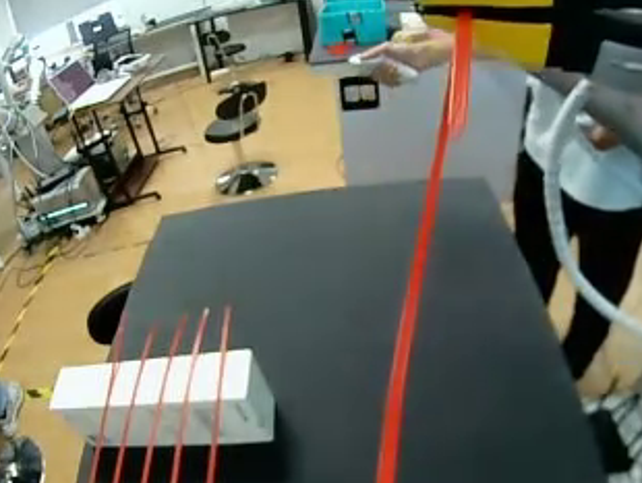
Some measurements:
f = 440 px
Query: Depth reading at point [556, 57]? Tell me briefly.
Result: 14.1 centimeters from the camera.
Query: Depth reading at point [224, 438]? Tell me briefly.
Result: 48.3 centimeters from the camera.
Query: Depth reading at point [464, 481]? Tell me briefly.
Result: 41.4 centimeters from the camera.
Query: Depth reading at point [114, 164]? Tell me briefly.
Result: 264.3 centimeters from the camera.
